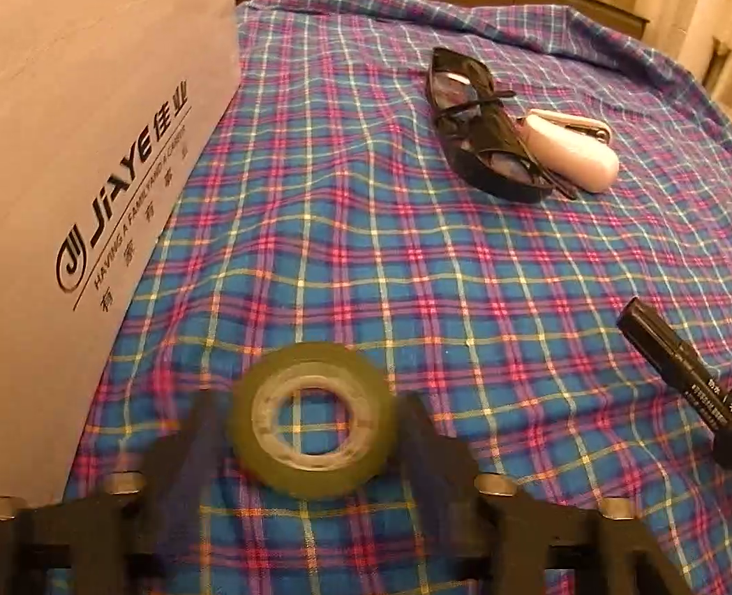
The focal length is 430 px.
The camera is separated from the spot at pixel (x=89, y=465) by 11 cm.
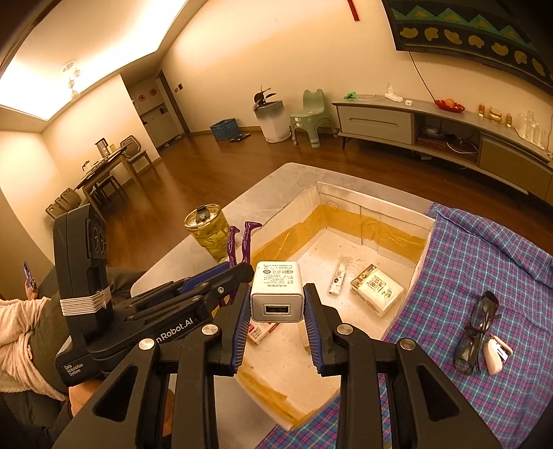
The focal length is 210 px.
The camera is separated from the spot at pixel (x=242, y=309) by 9 cm.
